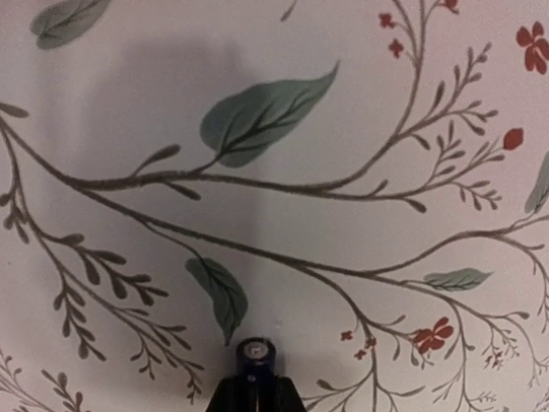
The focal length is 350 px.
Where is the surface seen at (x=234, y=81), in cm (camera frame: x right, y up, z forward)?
(-0.8, 2.5, 6.6)

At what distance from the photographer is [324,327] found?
90 millimetres

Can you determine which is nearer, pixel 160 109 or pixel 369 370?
pixel 160 109

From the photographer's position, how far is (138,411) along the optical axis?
0.297 feet

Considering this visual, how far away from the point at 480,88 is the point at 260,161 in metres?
0.06

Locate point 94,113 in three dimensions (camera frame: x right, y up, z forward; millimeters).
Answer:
(-37, 19, 63)

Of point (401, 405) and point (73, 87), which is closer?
point (73, 87)

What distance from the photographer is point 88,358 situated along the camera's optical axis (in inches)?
3.19

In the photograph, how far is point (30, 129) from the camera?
6.1 centimetres

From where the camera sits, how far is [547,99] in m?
0.08

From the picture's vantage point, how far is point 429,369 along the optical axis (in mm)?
107

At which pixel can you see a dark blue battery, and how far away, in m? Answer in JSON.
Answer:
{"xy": [258, 383], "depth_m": 0.087}

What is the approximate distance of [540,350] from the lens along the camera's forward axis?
12.6cm

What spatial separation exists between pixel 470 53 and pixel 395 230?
0.05 meters

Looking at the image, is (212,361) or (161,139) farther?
(212,361)

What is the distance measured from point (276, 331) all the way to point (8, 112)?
85mm

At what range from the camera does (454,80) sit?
0.07 m

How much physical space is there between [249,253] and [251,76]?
0.04 metres
